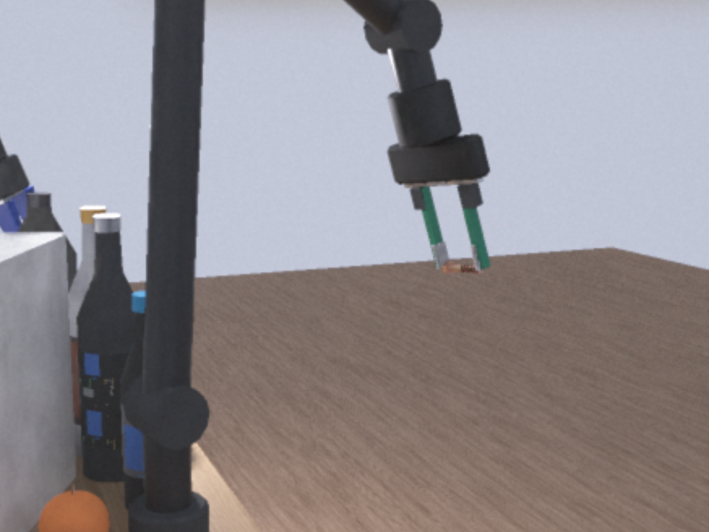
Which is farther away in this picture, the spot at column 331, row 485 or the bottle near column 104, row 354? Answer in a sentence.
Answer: Of the spot at column 331, row 485 and the bottle near column 104, row 354, the more remote from the camera is the spot at column 331, row 485.
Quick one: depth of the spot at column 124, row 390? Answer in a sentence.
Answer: The distance between the lens and the spot at column 124, row 390 is 994 millimetres.
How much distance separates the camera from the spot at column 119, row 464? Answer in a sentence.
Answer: The camera's distance to the spot at column 119, row 464 comes out to 1086 millimetres.
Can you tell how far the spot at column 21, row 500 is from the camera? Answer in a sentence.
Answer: The spot at column 21, row 500 is at a depth of 944 millimetres.
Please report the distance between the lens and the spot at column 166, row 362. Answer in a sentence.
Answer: The distance between the lens and the spot at column 166, row 362 is 907 millimetres.
